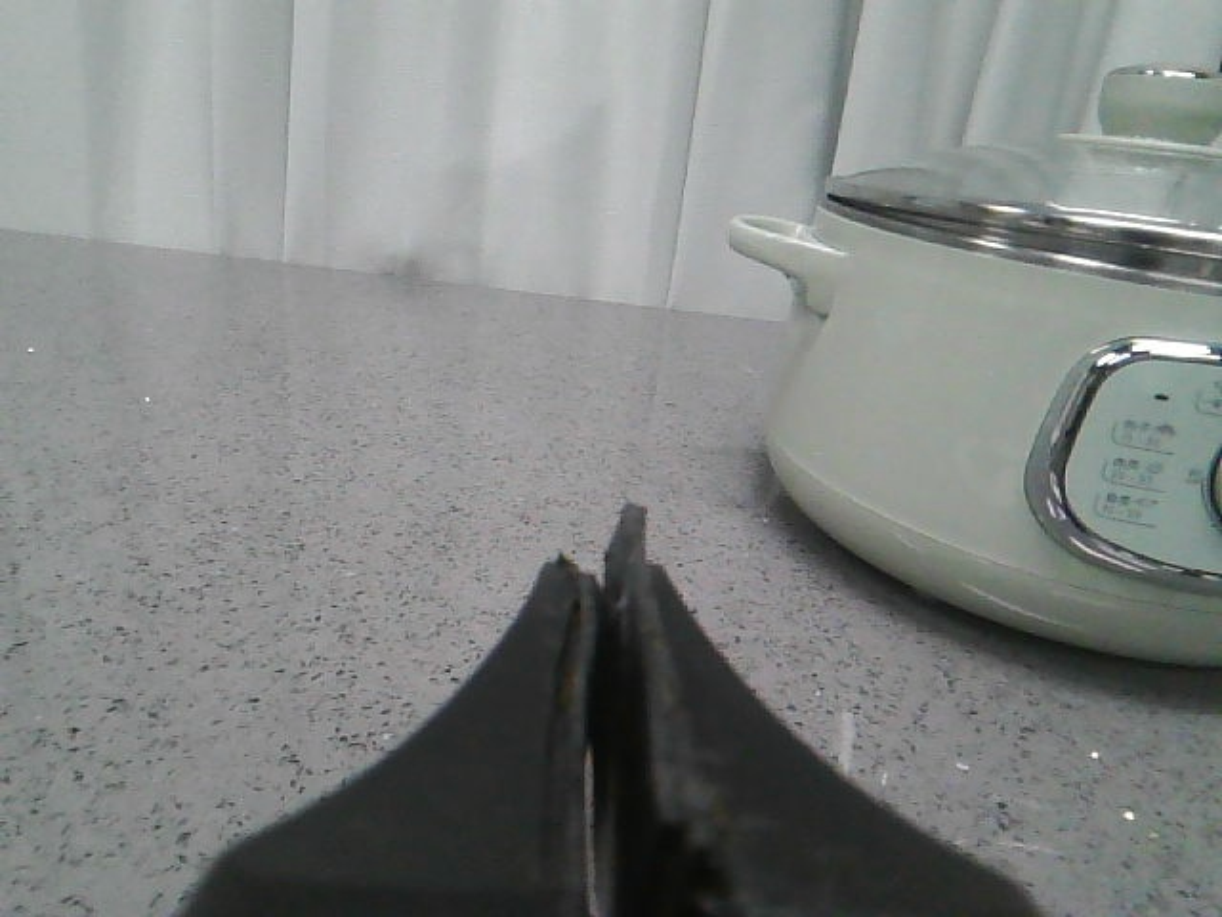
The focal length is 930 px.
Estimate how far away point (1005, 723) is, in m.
0.285
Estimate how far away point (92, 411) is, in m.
0.432
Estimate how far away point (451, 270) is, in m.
0.776
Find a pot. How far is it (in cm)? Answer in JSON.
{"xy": [993, 440], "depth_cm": 30.0}
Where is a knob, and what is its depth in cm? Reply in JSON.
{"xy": [1159, 100], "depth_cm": 34.5}
